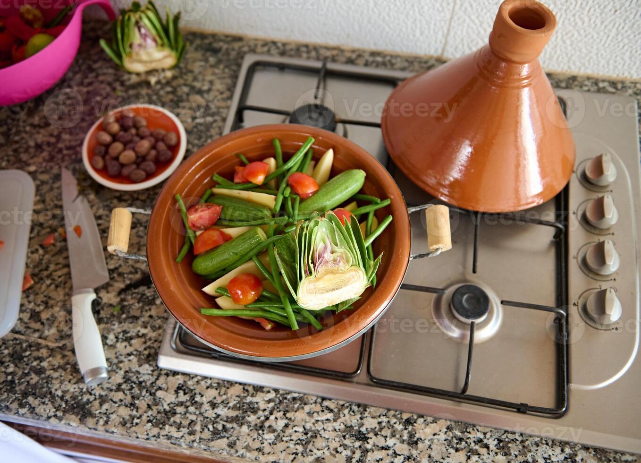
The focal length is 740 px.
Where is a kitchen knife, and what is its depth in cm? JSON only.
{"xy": [84, 279], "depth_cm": 88.2}
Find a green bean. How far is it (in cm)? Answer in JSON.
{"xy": [279, 281], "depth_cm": 78.2}
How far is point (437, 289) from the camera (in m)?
0.85
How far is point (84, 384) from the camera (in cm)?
84.2
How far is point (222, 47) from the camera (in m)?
1.08
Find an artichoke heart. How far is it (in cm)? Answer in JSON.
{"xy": [325, 262], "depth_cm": 74.9}
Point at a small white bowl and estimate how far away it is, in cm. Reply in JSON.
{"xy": [145, 182], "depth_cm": 93.0}
